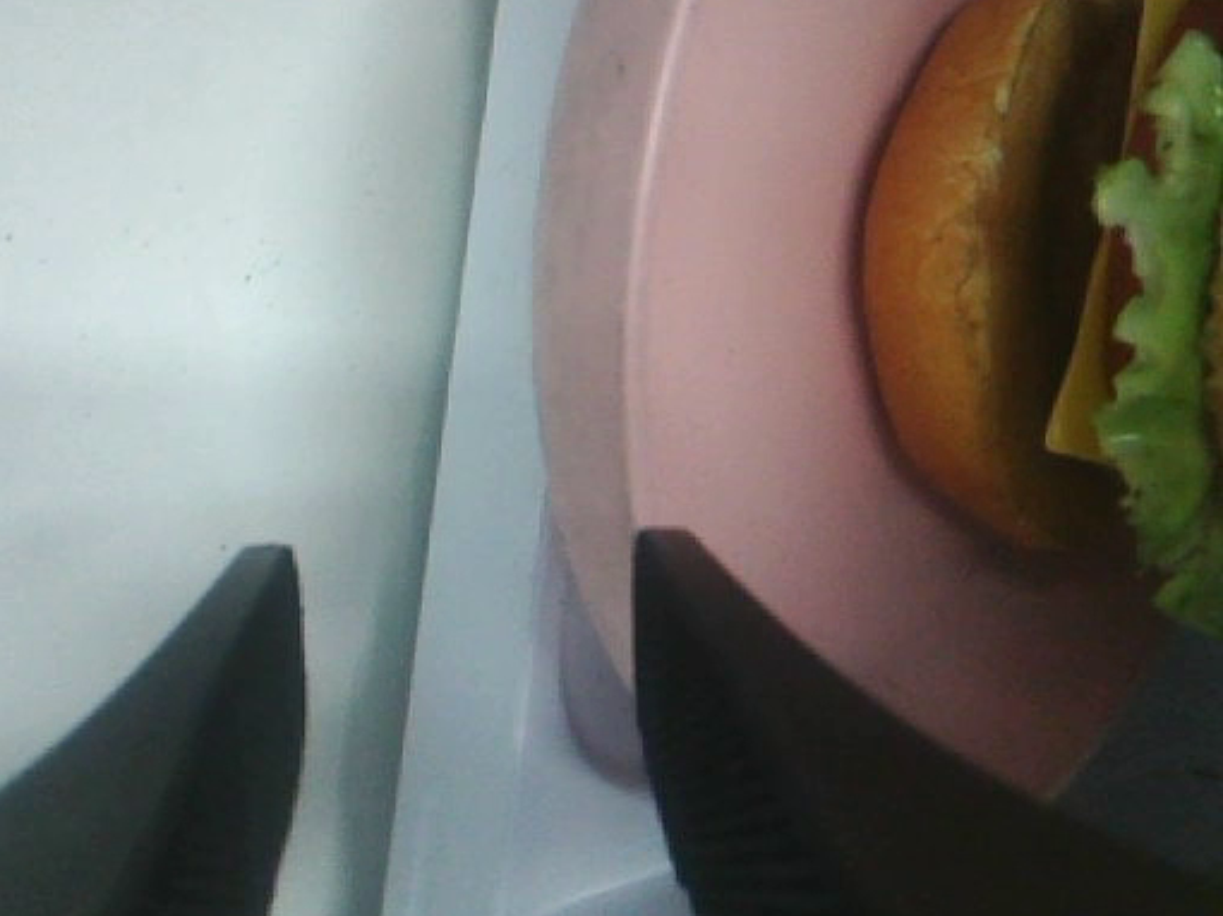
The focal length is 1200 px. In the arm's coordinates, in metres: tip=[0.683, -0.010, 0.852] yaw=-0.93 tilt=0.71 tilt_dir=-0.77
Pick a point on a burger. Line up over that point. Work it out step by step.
Burger: at (996, 255)
Where the gripper would land: (110, 418)
Gap right in the picture ≈ 0.126 m
Gap up in the picture ≈ 0.020 m
Picture right, in the arm's axes = (cos(yaw), sin(yaw)) = (cos(-0.93), sin(-0.93)) = (0.598, -0.802)
Picture up, in the arm's axes = (-sin(yaw), cos(yaw)) = (0.802, 0.598)
Move = gap right × picture right + gap up × picture up = 0.126 × (0.598, -0.802) + 0.020 × (0.802, 0.598) = (0.091, -0.089) m
Target = tip + move = (0.683, -0.010) + (0.091, -0.089) = (0.774, -0.099) m
Distance to move = √(0.091² + (-0.089)²) = 0.127 m
Lined up already (within 0.02 m)? 0.127 ≥ 0.02, so no
